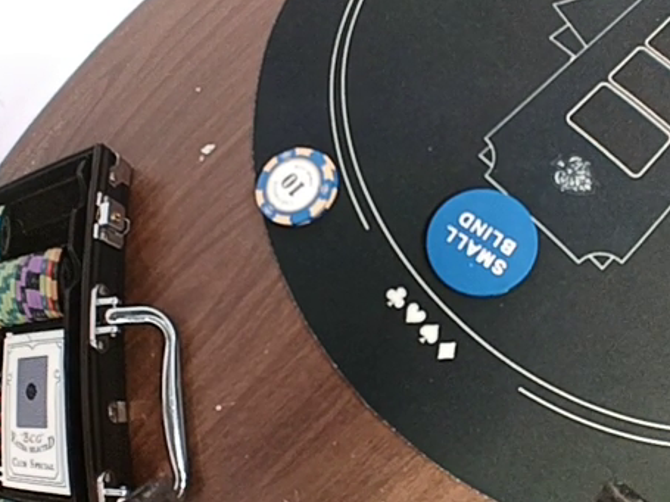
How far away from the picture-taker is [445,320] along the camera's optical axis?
0.206 m

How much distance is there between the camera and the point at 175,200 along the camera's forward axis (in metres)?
0.273

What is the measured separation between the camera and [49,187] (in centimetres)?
28.0

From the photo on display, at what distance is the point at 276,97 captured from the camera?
26.8 cm

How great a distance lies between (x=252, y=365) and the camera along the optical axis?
0.756 ft

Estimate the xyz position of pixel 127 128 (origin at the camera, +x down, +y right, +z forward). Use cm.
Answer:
(-8.1, -13.9, 30.5)

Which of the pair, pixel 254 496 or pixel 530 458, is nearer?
pixel 530 458

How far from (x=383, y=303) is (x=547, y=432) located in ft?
0.294

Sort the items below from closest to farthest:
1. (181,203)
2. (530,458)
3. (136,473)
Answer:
(530,458) → (136,473) → (181,203)

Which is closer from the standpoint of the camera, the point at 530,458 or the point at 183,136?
the point at 530,458

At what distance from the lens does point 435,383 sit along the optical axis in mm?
200

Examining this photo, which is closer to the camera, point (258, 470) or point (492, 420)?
point (492, 420)

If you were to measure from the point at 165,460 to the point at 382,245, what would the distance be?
15.5 centimetres

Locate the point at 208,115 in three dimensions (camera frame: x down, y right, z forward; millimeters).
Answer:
(-81, -76, 284)

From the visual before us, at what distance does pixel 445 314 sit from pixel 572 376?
0.060 m

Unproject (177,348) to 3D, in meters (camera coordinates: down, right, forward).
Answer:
(0.048, -0.080, 0.238)

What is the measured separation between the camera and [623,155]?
0.200 m

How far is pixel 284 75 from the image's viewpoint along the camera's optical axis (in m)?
0.271

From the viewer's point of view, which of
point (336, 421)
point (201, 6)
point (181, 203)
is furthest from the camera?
point (201, 6)

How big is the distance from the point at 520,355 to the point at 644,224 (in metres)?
0.082

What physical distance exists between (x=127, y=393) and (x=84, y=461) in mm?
48

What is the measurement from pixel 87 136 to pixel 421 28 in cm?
23.5

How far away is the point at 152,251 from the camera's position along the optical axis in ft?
0.880
